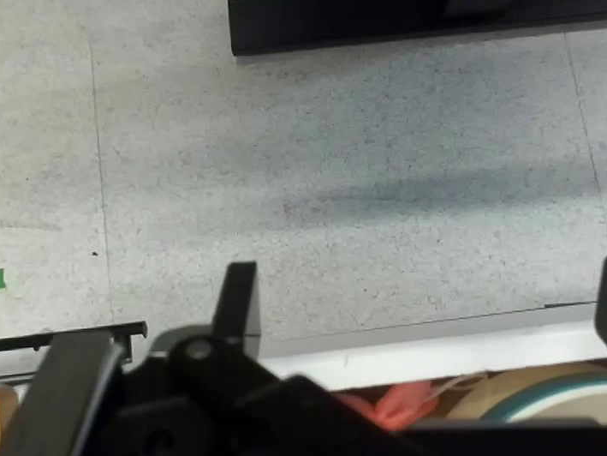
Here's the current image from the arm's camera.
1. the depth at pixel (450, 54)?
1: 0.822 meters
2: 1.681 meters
1
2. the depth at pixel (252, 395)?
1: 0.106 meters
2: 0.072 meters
1
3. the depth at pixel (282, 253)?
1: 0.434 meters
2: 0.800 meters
2
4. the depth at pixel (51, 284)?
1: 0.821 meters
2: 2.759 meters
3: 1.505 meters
1
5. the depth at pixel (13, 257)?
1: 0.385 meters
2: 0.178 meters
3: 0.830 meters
3
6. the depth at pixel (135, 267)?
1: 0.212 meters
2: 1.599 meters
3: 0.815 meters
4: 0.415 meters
3
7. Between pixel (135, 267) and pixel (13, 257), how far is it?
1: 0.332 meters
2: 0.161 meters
2
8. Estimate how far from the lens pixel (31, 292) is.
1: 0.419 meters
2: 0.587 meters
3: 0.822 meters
3
